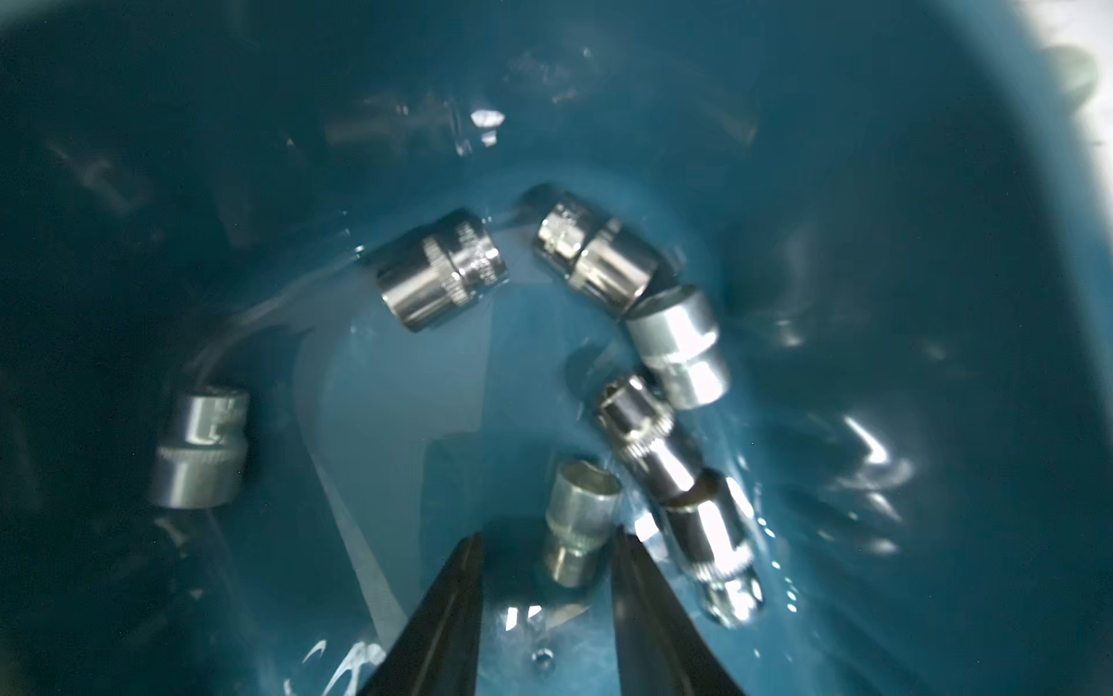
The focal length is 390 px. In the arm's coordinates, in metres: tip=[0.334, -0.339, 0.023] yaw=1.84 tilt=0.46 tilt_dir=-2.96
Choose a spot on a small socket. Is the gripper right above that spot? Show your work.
Small socket: at (581, 519)
Spot straight below the gripper: (549, 559)
Offset right in the image ≈ 0.007 m
Offset up in the image ≈ 0.013 m
Image right, in the arm's axes = (cos(yaw), sin(yaw)) = (cos(1.84), sin(1.84)) = (-0.266, 0.964)
Image up, in the arm's axes = (-sin(yaw), cos(yaw)) = (-0.964, -0.266)
Move = offset right × image right + offset up × image up = 0.007 × (-0.266, 0.964) + 0.013 × (-0.964, -0.266) = (-0.014, 0.003) m
New position = tip + move = (0.334, -0.339) + (-0.014, 0.003) = (0.320, -0.336) m
Length of the move = √((-0.014)² + 0.003²) = 0.014 m
Lined up (within 0.02 m)? 0.014 < 0.02, so yes
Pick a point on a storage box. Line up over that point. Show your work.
Storage box: at (902, 240)
Spot straight below the gripper: (549, 559)
Offset right in the image ≈ 0.044 m
Offset up in the image ≈ 0.064 m
Image right, in the arm's axes = (cos(yaw), sin(yaw)) = (cos(1.84), sin(1.84)) = (-0.266, 0.964)
Image up, in the arm's axes = (-sin(yaw), cos(yaw)) = (-0.964, -0.266)
Move = offset right × image right + offset up × image up = 0.044 × (-0.266, 0.964) + 0.064 × (-0.964, -0.266) = (-0.073, 0.025) m
New position = tip + move = (0.334, -0.339) + (-0.073, 0.025) = (0.261, -0.314) m
Length of the move = √((-0.073)² + 0.025²) = 0.077 m
Lined up already (within 0.02 m)? 0.077 ≥ 0.02, so no
